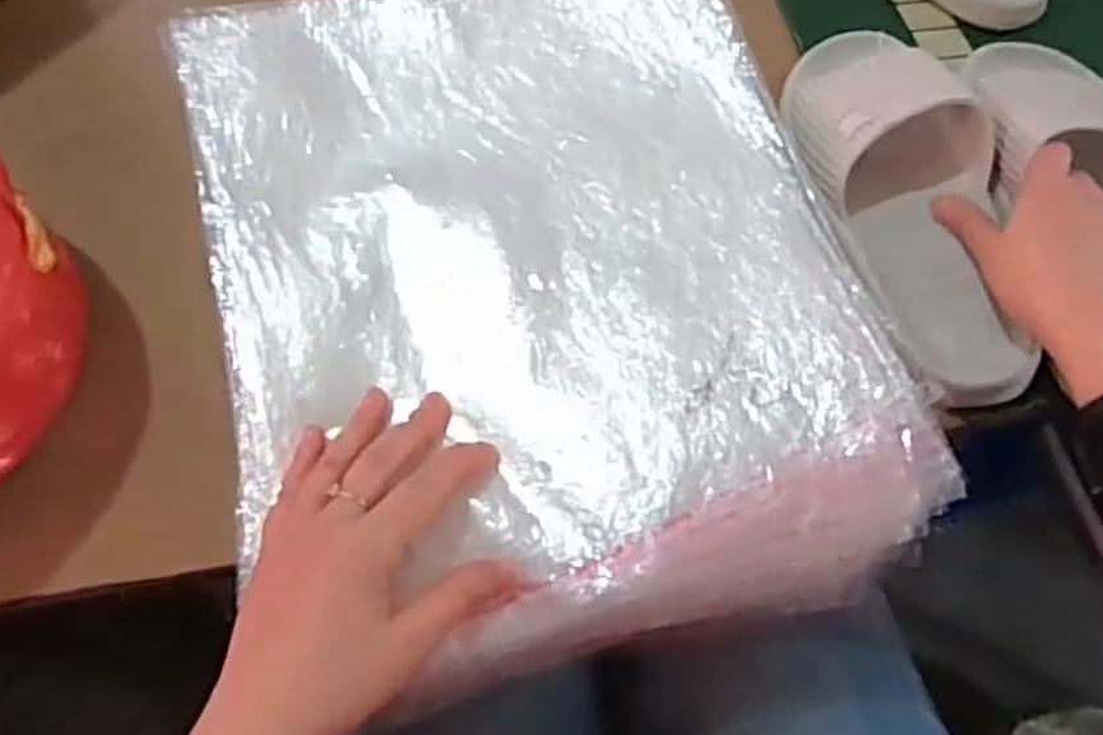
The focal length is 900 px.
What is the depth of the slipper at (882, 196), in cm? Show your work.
Edges: (839, 34), (1023, 393)
Actual size parallel to the image plane ≈ 24.8 cm
Size in the image = √((1023 - 839)² + (393 - 34)²) = 403 px
Distance from the camera = focal length · actual size / size in the image = 900 · 24.8 / 403 = 55.4 cm
